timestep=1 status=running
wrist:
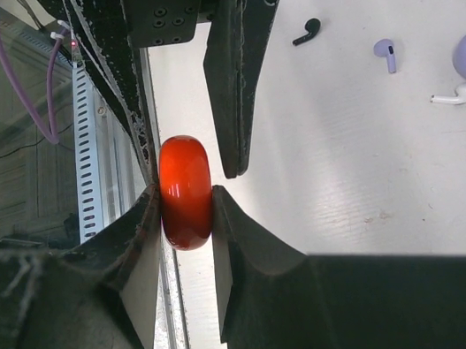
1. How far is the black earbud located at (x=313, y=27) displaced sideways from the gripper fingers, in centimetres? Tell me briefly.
Around 12.3 cm right.
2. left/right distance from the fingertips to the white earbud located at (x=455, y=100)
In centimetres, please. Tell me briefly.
Estimate: 21.9 cm right.
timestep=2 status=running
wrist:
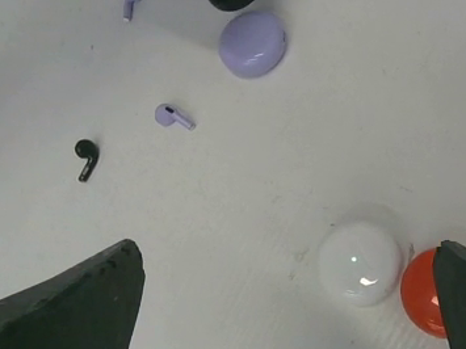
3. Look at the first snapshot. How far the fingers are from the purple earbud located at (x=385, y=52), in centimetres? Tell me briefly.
Looks like 26.0 cm.
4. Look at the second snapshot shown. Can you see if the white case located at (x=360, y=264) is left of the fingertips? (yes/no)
no
